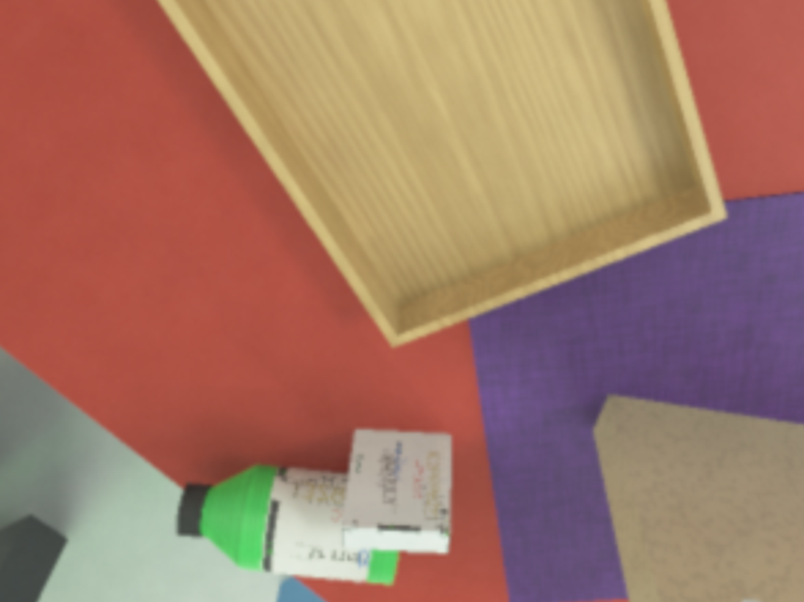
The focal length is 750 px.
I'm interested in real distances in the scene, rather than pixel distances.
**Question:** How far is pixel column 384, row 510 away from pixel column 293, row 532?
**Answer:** 57 millimetres.

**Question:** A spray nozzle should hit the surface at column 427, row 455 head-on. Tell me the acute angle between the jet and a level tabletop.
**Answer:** 0°.

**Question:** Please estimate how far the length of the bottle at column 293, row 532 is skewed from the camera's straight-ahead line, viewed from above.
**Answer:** 87°.

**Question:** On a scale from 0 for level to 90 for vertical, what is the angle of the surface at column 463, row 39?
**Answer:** 0°.

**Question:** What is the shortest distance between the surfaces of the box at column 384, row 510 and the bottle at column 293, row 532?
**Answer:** 5 millimetres.

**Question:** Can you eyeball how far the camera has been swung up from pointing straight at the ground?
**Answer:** 35°.

